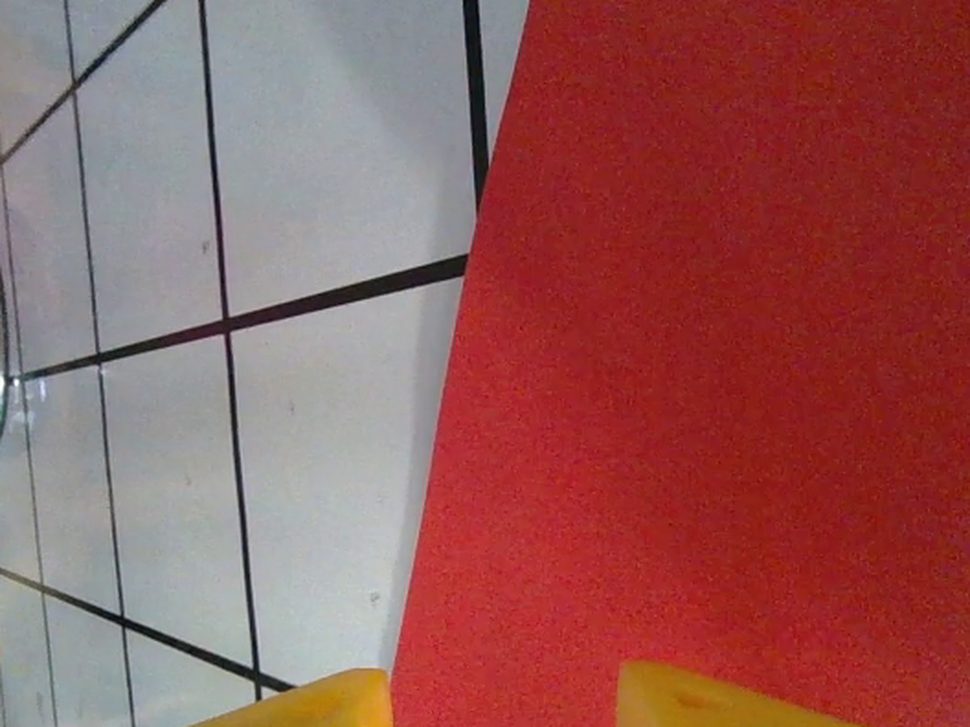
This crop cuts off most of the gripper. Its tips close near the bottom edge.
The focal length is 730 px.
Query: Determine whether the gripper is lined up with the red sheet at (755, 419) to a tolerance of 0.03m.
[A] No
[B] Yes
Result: A
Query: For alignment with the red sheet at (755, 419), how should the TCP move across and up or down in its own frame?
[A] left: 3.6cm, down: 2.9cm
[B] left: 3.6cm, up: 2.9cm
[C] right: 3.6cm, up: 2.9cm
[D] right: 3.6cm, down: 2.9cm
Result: C
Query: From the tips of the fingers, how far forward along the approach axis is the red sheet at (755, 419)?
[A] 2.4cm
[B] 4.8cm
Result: A
